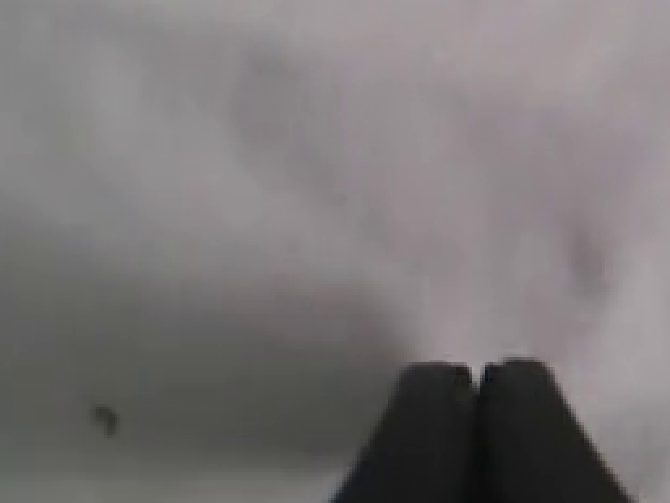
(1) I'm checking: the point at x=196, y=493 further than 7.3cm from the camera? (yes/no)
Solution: yes
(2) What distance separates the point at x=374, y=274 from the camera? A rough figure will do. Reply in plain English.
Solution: It's about 14cm away.
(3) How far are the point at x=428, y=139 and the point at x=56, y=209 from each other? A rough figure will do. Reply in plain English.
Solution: The distance is about 4cm.
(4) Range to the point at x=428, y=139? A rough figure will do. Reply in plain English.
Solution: Depth: 13cm.
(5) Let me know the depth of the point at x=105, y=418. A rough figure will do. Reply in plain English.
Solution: I'd estimate 14cm.
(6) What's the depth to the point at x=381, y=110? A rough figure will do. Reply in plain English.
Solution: The point at x=381, y=110 sits about 13cm away.
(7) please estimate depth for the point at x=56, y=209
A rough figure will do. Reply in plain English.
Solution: Its depth is about 14cm.
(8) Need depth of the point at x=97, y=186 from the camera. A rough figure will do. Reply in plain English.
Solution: I'd say 14cm.
